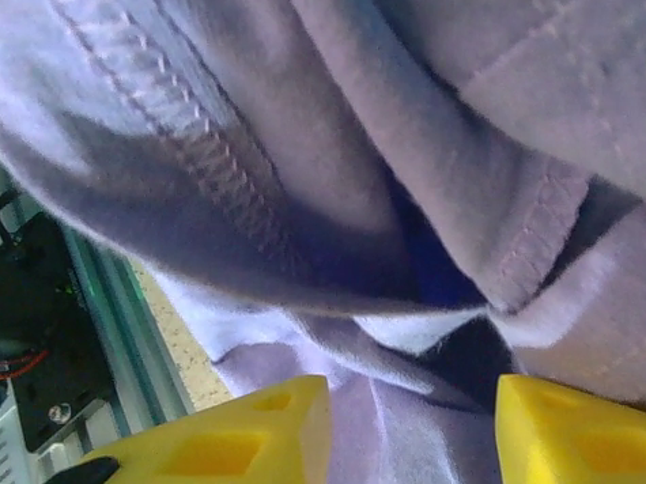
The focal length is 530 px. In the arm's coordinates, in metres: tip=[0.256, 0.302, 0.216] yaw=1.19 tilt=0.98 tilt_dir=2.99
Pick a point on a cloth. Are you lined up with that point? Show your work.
Cloth: pixel (425, 133)
Where the gripper would land if it went straight down: (541, 454)
Offset right in the image ~ 0.015 m, ignoring height (the point only appears left of the landing spot because of the viewpoint)
Offset up in the image ~ 0.027 m
Image right, in the arm's axes = (cos(yaw), sin(yaw)) = (cos(1.19), sin(1.19)) = (0.372, 0.928)
Image up, in the arm's axes = (-sin(yaw), cos(yaw)) = (-0.928, 0.372)
Move = offset right * image right + offset up * image up = 0.015 * (0.372, 0.928) + 0.027 * (-0.928, 0.372) = (-0.019, 0.024) m
New position = tip + move = (0.256, 0.302) + (-0.019, 0.024) = (0.237, 0.326) m
Length of the move = sqrt((-0.019)**2 + 0.024**2) = 0.031 m
Lined up (within 0.02 m)? 0.031 >= 0.02, so no
